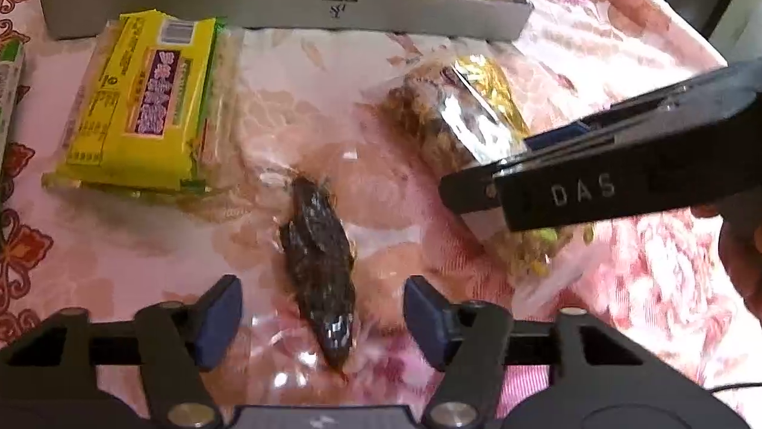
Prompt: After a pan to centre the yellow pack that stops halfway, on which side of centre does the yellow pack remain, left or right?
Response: left

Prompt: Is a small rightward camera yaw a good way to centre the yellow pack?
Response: no

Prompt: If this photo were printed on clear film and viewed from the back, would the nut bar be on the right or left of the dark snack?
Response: left

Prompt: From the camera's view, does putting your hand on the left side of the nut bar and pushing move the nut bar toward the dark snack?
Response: no

